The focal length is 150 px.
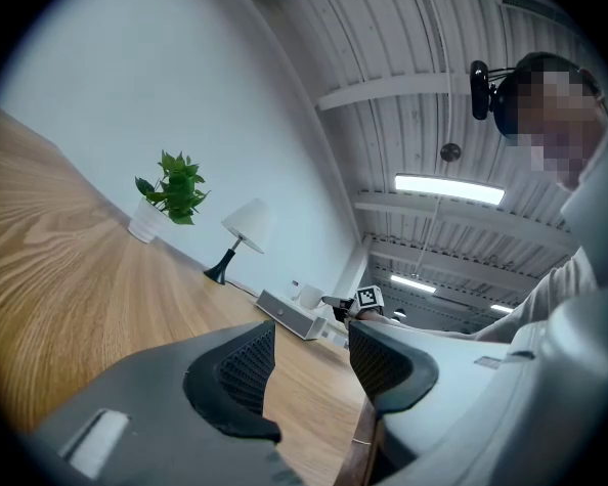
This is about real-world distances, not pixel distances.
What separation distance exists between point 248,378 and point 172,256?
0.543m

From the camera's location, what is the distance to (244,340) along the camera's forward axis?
0.078m

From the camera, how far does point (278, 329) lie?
1.358 ft

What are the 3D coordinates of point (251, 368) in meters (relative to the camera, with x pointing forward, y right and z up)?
(0.076, -0.032, -0.077)

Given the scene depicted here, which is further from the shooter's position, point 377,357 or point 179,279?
point 179,279

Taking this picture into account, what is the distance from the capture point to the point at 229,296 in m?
0.469

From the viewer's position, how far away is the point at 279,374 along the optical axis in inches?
7.44

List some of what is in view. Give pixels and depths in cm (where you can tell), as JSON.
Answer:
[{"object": "wooden table", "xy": [67, 274]}, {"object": "cup", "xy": [308, 295], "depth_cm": 53.9}]

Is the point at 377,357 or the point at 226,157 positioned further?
the point at 226,157

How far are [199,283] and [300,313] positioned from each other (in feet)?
1.042

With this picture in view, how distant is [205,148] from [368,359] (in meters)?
1.334

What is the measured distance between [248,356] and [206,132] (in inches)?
52.71

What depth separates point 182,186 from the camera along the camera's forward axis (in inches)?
14.17

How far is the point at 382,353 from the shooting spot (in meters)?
0.071

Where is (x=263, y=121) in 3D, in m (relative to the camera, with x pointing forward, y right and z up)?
(1.161, -0.368, 1.109)

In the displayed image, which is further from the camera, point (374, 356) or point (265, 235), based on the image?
point (265, 235)

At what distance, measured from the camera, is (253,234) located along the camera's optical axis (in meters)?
0.564

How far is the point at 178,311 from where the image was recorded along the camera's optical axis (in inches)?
7.47
